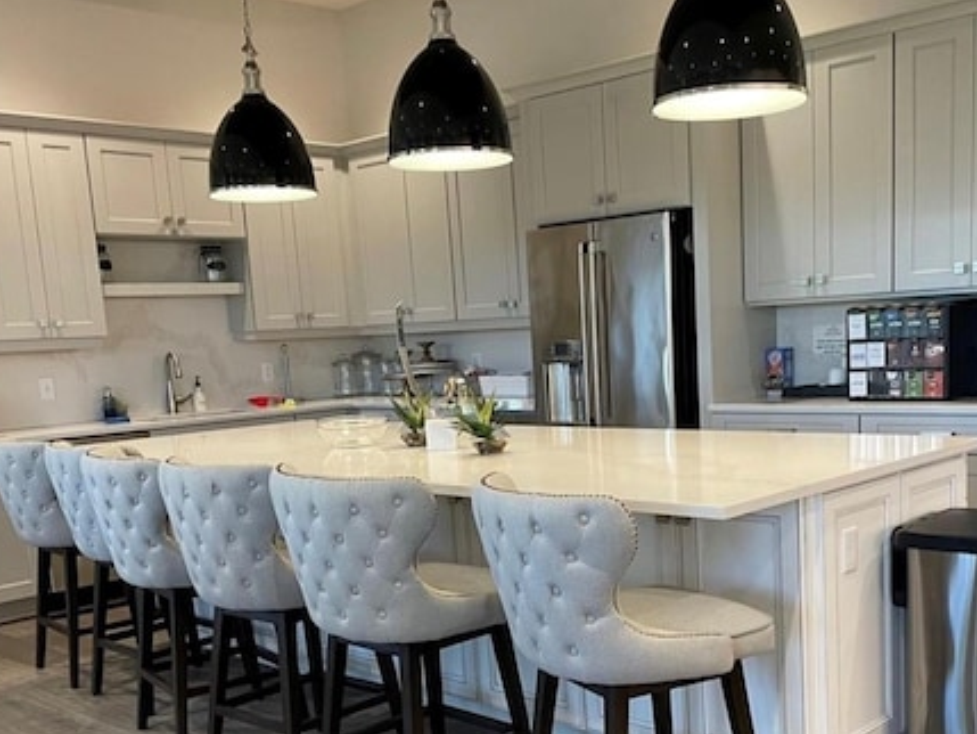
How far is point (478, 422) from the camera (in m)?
3.467
